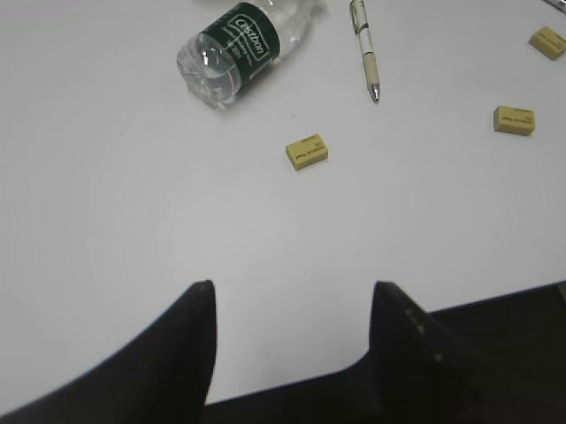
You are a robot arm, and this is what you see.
Point (294, 231) closer than 60 centimeters to the lens?
Yes
What is the distance between the camera and point (195, 42)?
The camera is 37 centimeters from point (195, 42).
Depth estimate for point (353, 126), please.
Somewhere near 40 centimeters.
distance camera point (233, 58)
About 37 centimeters from the camera.
is point (4, 211) behind point (513, 99) depth-wise
No
Please tell me the depth of point (547, 186) as seen from the camera.
About 38 centimeters from the camera.
